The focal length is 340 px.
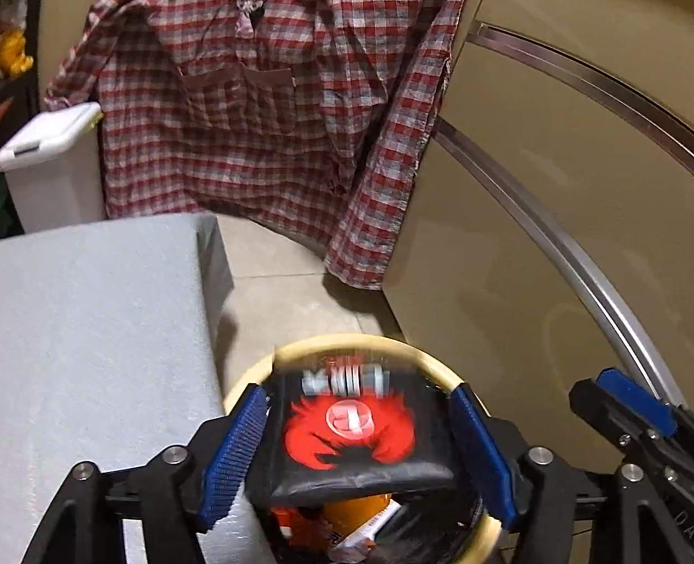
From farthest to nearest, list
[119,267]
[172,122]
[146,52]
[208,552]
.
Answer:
1. [172,122]
2. [146,52]
3. [119,267]
4. [208,552]

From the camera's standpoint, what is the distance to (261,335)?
25.89 inches

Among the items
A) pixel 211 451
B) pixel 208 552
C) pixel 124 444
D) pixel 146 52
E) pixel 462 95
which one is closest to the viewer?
pixel 211 451

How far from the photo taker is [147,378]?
233mm

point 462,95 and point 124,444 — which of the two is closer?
point 124,444

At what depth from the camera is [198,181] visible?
0.80m

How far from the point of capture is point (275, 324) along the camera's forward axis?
2.248 feet

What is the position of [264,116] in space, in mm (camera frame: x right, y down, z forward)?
(-180, -360, 659)

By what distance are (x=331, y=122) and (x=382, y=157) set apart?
107mm

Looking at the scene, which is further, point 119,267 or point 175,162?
point 175,162

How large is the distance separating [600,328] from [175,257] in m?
0.44

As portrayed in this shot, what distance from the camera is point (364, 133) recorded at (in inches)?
22.02

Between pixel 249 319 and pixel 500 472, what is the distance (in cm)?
65.7

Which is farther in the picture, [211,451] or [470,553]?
[470,553]

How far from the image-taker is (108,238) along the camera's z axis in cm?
32.2

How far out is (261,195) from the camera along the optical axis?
826mm

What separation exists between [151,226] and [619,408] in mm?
445

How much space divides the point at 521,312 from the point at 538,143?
0.650ft

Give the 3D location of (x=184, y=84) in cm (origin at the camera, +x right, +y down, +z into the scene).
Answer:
(-34.9, -42.8, 58.0)

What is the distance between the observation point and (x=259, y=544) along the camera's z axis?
6.71 inches

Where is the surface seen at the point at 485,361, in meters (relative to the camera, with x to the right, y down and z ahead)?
(0.185, 0.104, 0.418)

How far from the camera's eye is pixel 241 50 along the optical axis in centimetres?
56.7

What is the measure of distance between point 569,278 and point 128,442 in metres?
0.42
